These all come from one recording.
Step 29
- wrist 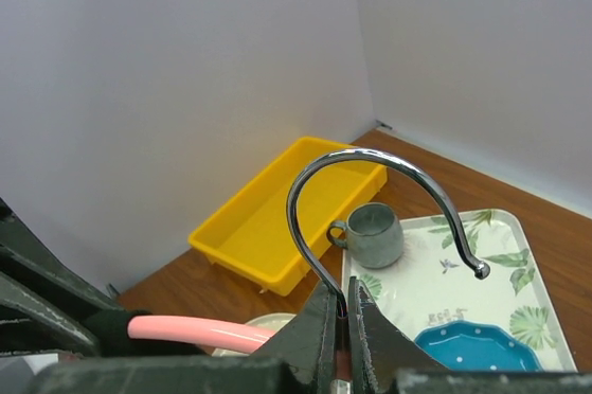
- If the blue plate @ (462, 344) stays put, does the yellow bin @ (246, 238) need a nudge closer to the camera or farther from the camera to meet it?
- Closer.
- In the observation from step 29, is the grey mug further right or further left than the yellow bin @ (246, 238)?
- Right.
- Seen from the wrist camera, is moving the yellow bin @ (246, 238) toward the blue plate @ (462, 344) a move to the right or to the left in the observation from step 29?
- Right.
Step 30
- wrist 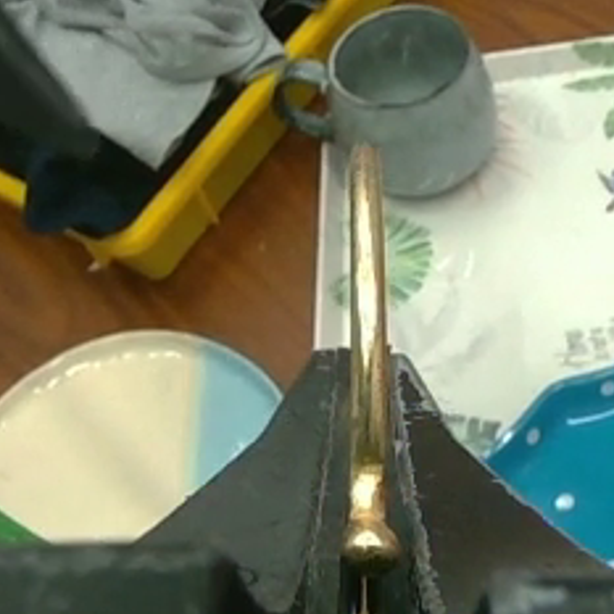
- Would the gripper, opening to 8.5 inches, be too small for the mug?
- No.
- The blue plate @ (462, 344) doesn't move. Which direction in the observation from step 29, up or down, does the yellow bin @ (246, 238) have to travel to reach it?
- Down.
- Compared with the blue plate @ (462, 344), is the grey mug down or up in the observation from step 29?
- Up.
